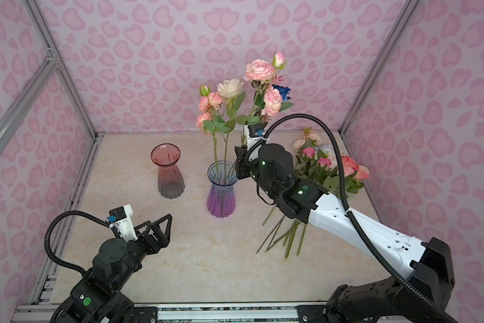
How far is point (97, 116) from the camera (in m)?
1.20
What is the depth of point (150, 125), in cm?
123.4
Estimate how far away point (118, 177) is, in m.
1.08
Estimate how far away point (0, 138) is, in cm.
68.0
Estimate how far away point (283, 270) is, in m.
0.84
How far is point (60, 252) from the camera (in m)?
0.90
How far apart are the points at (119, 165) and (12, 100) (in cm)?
46.3
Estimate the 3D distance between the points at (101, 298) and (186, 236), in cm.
40.8
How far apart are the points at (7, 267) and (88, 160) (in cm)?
52.9
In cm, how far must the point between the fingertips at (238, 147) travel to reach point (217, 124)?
8.9
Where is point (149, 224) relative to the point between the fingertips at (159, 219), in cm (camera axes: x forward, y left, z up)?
-9.2, 1.0, 0.9
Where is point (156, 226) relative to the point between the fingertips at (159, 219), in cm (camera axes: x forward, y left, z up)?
-9.5, -0.9, 0.5
